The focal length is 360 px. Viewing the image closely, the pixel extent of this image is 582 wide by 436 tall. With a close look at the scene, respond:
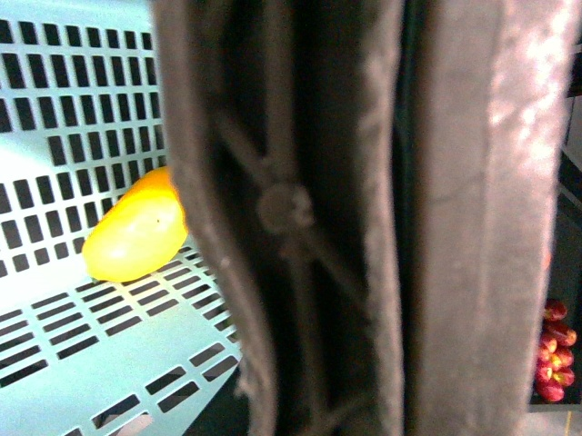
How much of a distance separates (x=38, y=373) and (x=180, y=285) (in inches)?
4.00

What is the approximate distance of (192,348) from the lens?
228 mm

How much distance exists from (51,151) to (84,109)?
0.036 m

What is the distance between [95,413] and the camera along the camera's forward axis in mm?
184

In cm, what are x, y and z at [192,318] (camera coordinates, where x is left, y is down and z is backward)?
(6.8, 6.6, -25.2)

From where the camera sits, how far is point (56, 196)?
253 mm

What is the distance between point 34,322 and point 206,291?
0.115 m

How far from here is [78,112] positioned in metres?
0.247

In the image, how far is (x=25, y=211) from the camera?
9.57 inches

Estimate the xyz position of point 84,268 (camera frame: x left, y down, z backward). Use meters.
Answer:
(0.159, 0.035, -0.278)

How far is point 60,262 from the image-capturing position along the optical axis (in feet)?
0.875

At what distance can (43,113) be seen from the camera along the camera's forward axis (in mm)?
233

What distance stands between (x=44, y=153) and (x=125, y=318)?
0.124 meters

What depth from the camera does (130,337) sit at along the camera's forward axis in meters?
0.234
